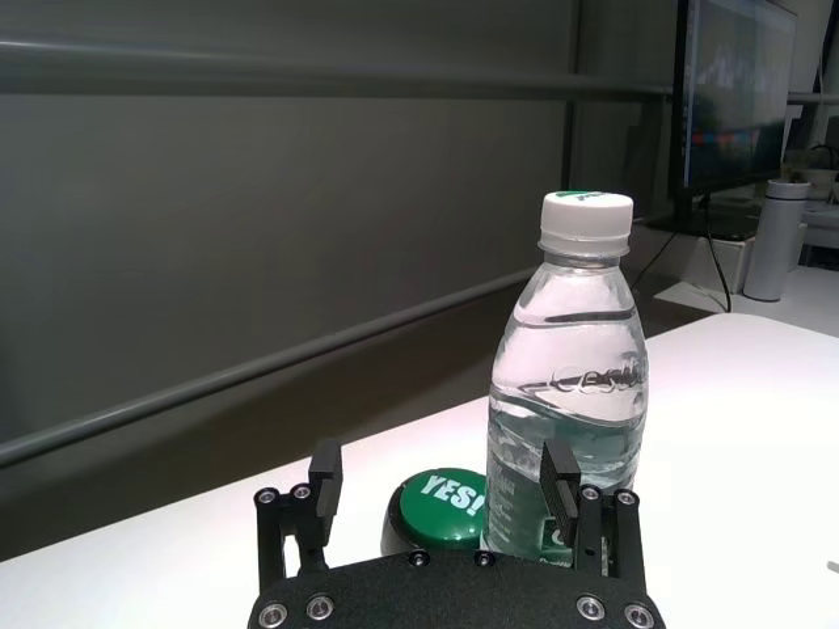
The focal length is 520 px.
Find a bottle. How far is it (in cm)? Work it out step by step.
Location: (569, 370)
Endpoints: (493, 369), (646, 385)
Apparent size = √((646 − 493)² + (385 − 369)²) = 154 px
Real size ≈ 5.5 cm
Depth = focal length × real size / apparent size = 520 × 5.5 / 154 = 18.6 cm
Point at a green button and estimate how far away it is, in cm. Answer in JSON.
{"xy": [441, 501], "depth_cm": 29.4}
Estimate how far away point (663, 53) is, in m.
1.321
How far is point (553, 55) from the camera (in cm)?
104.8
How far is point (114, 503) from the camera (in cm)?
73.8
